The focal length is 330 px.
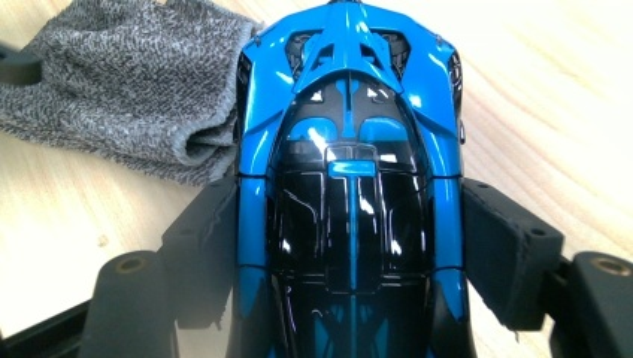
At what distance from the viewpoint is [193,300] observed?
64 millimetres

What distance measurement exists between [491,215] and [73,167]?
0.678ft

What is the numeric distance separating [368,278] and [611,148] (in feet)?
0.553

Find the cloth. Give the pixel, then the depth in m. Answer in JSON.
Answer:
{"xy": [135, 90], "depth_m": 0.171}

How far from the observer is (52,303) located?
15.7 cm

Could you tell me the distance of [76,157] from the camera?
183 mm

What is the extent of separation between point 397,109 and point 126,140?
14.3 centimetres

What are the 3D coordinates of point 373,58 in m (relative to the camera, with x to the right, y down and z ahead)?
(0.016, -0.032, 0.087)

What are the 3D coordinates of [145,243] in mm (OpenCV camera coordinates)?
(-86, 33, 163)

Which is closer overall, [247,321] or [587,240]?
[247,321]

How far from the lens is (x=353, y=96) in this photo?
0.083 m

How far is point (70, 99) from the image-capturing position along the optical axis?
0.177 m

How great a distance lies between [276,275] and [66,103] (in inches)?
6.82

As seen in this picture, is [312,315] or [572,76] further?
[572,76]

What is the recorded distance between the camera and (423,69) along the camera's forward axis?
0.084 metres

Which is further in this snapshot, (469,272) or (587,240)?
(587,240)

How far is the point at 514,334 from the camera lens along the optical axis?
0.140 meters

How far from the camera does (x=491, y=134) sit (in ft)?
0.560
